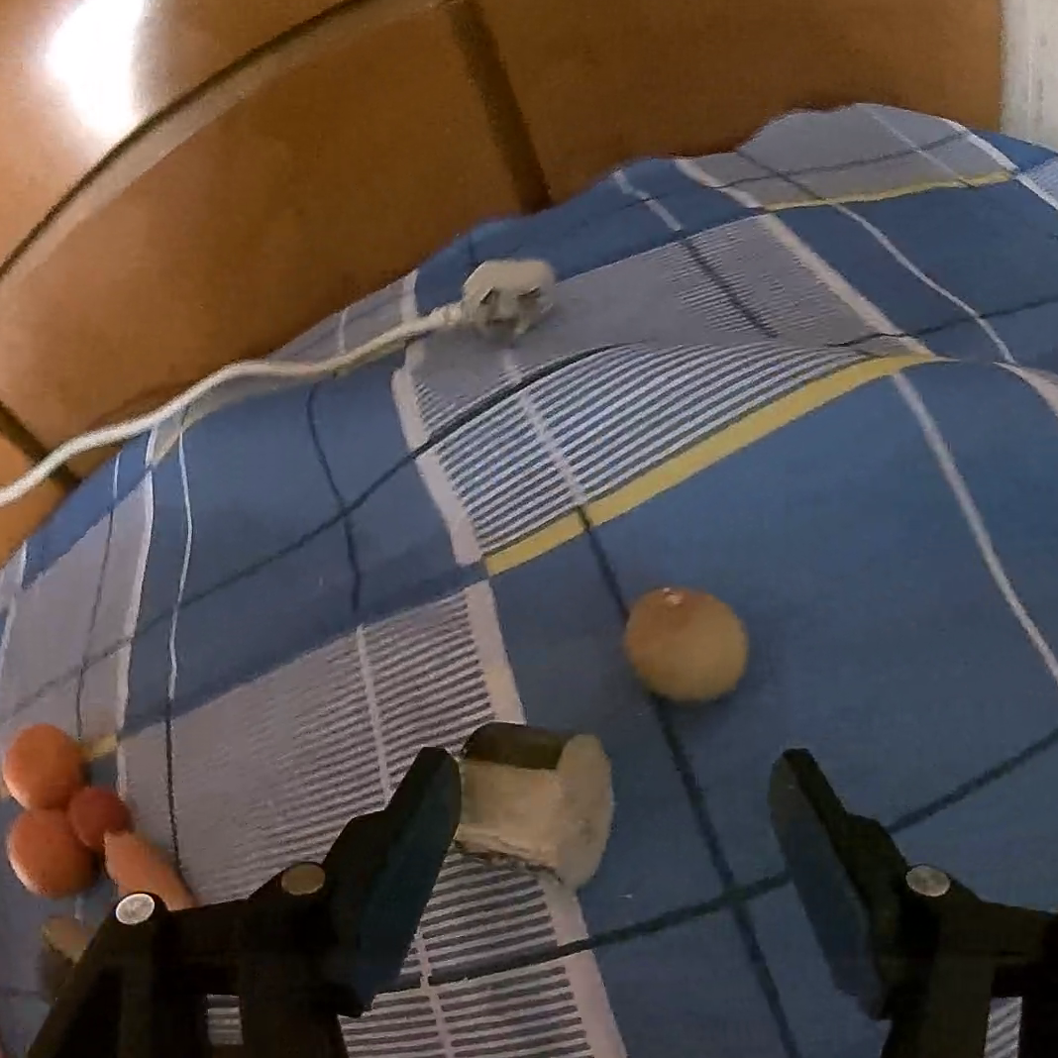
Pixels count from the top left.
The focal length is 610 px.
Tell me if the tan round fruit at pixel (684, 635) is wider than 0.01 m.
yep
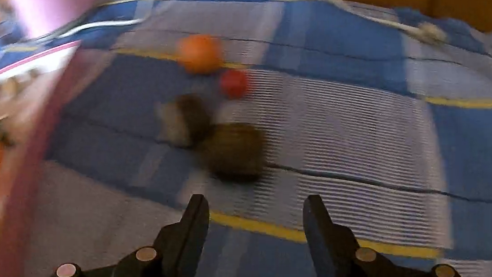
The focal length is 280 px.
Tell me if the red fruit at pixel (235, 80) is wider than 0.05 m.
nope
